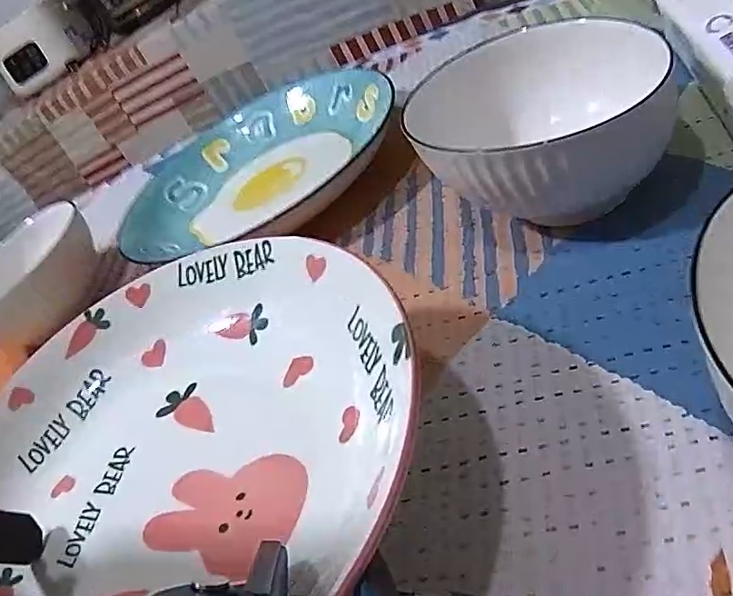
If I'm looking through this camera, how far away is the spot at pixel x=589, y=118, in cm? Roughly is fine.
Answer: 29 centimetres
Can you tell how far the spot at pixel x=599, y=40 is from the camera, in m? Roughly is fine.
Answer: 0.28 metres
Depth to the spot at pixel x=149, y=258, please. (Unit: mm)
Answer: 392 millimetres
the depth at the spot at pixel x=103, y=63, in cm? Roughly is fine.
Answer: 127 centimetres
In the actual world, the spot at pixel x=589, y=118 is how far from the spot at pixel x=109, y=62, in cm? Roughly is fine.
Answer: 122 centimetres
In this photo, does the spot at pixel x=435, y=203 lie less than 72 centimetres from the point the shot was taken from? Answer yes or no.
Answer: yes
